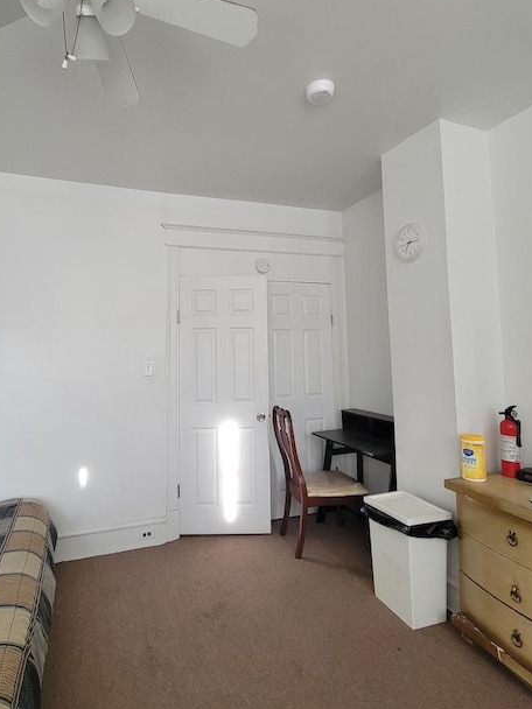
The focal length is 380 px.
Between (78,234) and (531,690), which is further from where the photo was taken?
(78,234)

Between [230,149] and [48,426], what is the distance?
2283 mm

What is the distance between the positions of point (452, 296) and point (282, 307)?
5.10 ft

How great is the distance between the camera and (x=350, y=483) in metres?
3.00

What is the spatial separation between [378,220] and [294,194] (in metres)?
0.72

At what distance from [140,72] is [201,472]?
2712mm

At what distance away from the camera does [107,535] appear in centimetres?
282

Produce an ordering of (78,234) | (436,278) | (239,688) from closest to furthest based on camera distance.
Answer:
(239,688), (436,278), (78,234)

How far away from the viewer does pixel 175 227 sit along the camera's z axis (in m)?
3.04

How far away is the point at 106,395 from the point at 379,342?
2221 mm

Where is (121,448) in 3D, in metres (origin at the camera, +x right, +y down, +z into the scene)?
(-1.10, 0.69, 2.88)

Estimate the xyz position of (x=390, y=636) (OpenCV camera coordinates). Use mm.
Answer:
(594, 1373, 2107)

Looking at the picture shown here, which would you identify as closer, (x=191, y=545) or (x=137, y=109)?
(x=137, y=109)

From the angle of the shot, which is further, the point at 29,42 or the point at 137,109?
the point at 137,109

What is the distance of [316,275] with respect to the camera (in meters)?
3.59

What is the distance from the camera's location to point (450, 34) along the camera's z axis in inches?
61.4

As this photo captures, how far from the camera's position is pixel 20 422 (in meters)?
2.58

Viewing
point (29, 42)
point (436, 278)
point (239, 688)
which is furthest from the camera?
point (436, 278)

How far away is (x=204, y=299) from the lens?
315 cm

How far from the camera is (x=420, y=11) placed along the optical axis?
142cm

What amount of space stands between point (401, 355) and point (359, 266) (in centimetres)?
122

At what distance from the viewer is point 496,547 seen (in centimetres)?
194

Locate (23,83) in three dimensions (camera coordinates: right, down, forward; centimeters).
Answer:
(-116, -131, 163)
